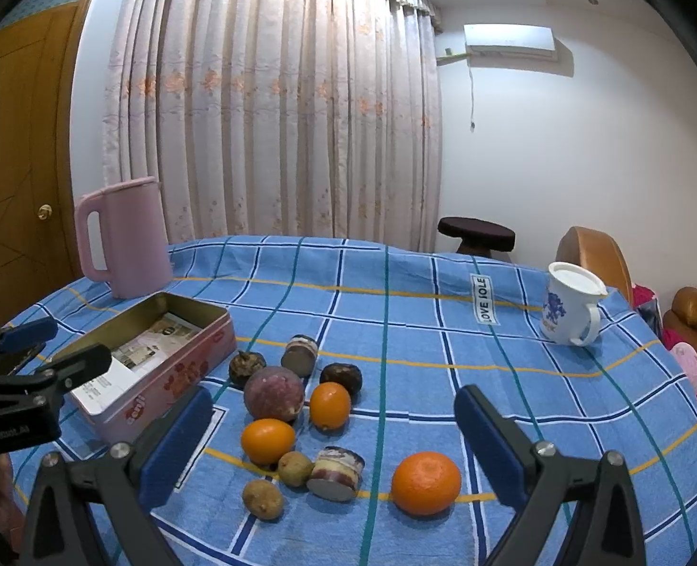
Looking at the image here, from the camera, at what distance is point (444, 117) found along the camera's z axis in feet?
7.404

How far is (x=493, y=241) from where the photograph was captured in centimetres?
190.0

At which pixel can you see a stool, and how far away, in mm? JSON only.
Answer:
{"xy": [476, 233], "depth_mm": 1915}

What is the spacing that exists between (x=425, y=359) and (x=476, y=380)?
2.53 inches

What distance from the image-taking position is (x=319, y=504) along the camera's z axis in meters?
0.155

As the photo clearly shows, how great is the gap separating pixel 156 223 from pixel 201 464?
1.473ft

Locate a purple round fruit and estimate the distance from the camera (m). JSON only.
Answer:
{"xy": [274, 394], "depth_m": 0.208}

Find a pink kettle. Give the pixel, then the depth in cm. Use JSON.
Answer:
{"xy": [121, 236], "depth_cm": 39.6}

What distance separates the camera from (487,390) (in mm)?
258

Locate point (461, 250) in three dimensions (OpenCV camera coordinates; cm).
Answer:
(87.1, -26.0, 212.1)

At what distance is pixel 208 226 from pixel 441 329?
1.092m

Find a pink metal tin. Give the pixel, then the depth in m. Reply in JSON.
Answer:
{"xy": [169, 384], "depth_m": 0.223}

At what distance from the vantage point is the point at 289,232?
1502mm

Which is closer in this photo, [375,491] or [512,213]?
[375,491]

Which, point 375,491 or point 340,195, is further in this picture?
point 340,195

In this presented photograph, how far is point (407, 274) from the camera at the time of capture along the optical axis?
0.457m

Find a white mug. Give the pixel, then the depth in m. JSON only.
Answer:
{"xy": [571, 305], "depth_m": 0.311}

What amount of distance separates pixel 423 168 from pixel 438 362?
2.295m

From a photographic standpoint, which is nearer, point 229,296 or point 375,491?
point 375,491

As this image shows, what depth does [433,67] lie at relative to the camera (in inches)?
77.26

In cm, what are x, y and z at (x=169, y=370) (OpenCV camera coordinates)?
(-16.5, 7.9, 22.3)

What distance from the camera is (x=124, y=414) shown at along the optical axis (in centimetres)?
17.0
